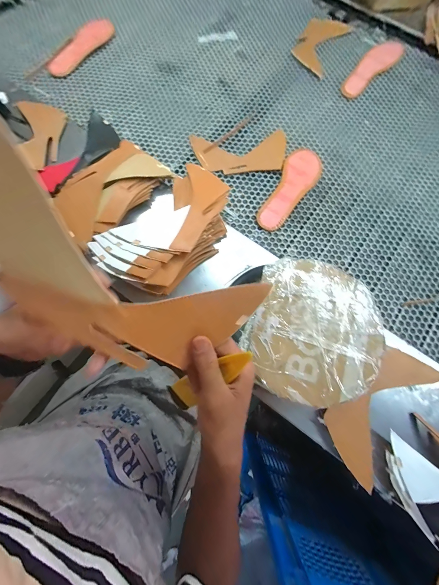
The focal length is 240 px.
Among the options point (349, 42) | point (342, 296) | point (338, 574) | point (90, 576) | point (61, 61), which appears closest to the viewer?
point (90, 576)

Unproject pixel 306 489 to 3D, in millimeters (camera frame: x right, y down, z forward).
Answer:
(274, 618, 767)

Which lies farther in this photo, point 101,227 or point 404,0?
point 404,0

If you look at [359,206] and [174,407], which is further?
[359,206]

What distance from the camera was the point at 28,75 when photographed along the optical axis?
625 mm

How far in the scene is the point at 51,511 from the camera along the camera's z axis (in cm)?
20.8

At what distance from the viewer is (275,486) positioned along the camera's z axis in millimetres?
679

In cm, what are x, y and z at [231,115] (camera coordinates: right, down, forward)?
(3.1, -47.2, 65.0)

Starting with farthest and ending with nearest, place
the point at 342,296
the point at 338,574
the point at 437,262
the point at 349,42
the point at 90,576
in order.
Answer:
1. the point at 349,42
2. the point at 437,262
3. the point at 338,574
4. the point at 342,296
5. the point at 90,576

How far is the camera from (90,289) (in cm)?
20.6

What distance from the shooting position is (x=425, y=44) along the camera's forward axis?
2.333ft

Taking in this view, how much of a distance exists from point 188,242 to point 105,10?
91.6 centimetres

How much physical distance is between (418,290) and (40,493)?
2.211 feet

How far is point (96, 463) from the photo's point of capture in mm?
309

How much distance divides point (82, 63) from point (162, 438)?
3.099 feet

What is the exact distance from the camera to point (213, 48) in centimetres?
70.9

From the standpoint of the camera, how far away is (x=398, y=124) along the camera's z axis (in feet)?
2.143

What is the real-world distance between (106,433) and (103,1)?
4.043 feet

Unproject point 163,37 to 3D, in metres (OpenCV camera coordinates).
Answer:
(-0.163, -0.745, 0.713)

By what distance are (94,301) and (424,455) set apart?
0.530m

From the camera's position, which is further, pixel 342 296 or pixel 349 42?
pixel 349 42

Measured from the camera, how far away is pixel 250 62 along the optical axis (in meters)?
0.707

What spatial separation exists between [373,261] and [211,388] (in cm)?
48.4
